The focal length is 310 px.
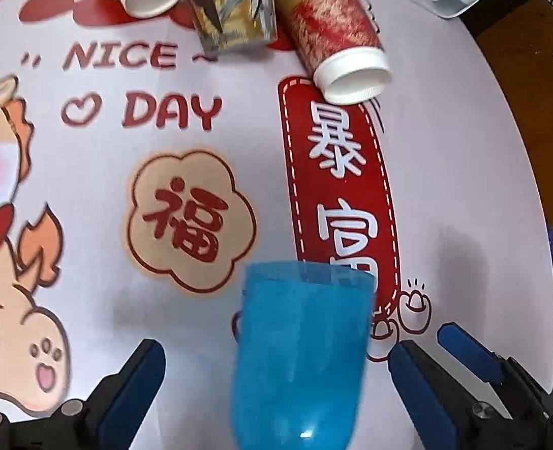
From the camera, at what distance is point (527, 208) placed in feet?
1.319

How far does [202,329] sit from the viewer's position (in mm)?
172

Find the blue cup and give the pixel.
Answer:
(296,367)

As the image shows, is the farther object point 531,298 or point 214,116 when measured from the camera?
point 531,298

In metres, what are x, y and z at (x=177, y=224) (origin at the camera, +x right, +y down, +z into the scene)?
(-0.060, -0.001, 0.184)

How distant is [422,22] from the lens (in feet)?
1.407

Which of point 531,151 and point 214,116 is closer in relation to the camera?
point 214,116

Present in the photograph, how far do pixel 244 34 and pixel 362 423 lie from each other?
0.957 ft

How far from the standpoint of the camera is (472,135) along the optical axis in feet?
1.202

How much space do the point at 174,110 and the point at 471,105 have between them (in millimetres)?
439

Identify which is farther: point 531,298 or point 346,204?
point 531,298

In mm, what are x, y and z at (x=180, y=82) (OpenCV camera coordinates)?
(-71, -109, 211)

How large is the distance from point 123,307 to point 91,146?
0.106m

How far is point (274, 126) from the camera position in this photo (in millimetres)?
230

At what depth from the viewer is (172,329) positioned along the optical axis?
0.165 m

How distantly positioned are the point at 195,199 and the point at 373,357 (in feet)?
0.556

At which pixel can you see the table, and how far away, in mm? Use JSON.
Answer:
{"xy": [453, 180], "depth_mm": 310}

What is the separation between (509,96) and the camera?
4.839ft

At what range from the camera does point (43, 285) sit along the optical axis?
0.465 feet
